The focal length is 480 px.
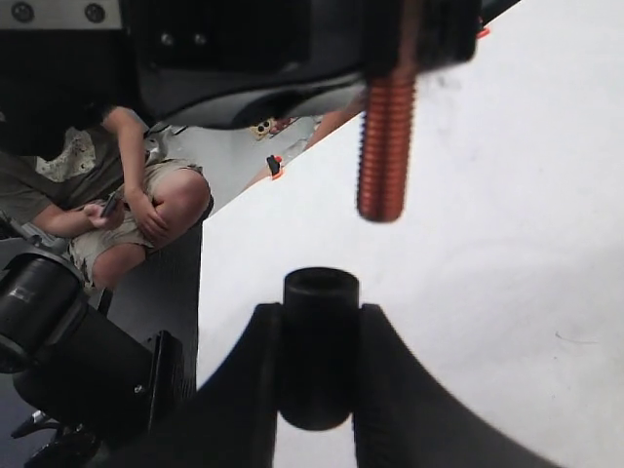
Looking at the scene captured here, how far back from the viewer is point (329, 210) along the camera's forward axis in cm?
52.3

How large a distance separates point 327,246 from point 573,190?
0.728 ft

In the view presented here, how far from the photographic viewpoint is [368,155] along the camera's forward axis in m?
0.092

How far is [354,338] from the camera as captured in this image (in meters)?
0.109

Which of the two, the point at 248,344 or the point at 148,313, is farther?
the point at 148,313

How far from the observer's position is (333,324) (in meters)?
0.106

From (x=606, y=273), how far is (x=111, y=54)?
29.3 centimetres

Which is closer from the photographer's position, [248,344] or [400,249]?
[248,344]

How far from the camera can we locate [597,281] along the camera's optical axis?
28.9 centimetres

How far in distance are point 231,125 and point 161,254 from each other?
1.931 ft

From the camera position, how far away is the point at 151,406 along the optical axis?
0.415m

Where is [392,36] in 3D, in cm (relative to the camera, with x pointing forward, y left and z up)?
(7.6, -1.2, 2.8)

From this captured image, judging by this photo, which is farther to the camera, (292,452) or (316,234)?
(316,234)

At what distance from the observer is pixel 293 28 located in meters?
0.082

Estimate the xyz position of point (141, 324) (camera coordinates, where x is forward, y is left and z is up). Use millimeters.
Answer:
(567, 203, -131)

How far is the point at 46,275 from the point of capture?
402 millimetres

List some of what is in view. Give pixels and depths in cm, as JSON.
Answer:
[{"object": "held sleeve", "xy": [320, 341], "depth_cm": 10.6}]

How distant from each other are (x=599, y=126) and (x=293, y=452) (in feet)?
1.107
